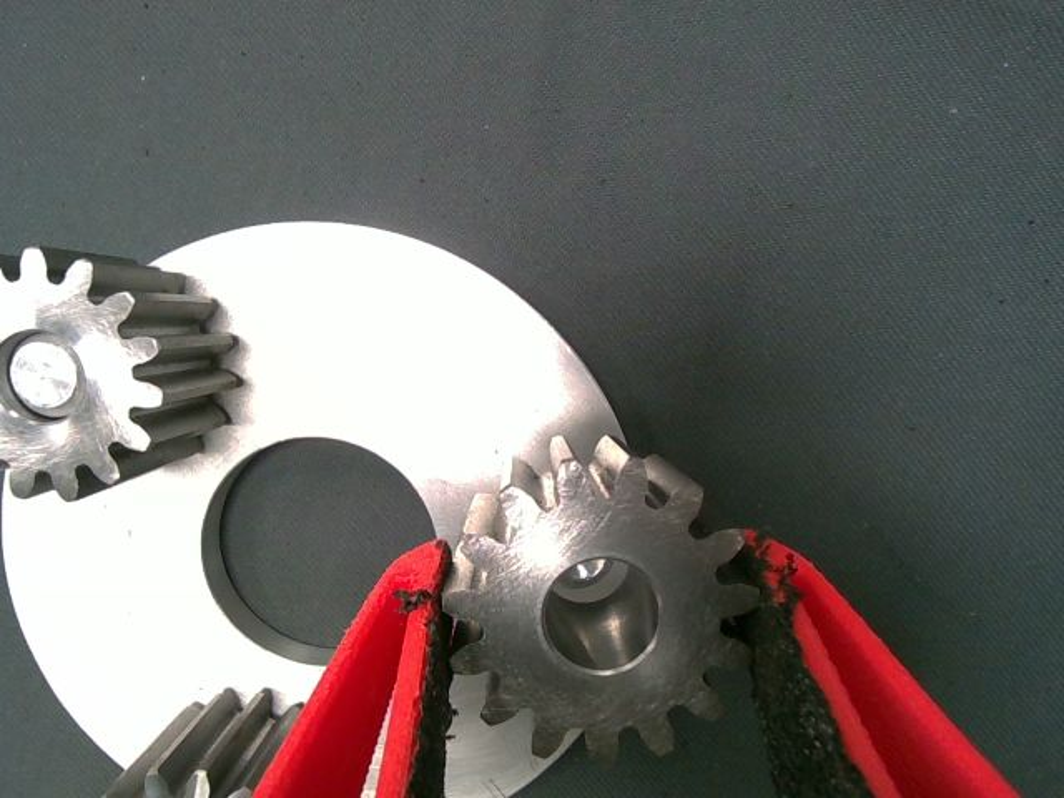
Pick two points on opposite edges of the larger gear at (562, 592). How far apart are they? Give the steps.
True size ≈ 4.0 cm
Edge pixels: (454, 557), (743, 653)
Apparent size = sqrt((743 - 454)^2 + (653 - 557)^2) = 305 px
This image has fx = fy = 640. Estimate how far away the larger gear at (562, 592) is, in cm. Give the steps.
Distance = focal length * true size / apparent size = 640 * 4.0 / 305 = 8.4 cm
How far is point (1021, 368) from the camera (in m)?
0.140
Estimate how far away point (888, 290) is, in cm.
13.8
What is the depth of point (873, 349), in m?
0.139
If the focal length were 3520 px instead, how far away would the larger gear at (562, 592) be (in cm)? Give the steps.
Distance = focal length * true size / apparent size = 3520 * 4.0 / 305 = 46.2 cm
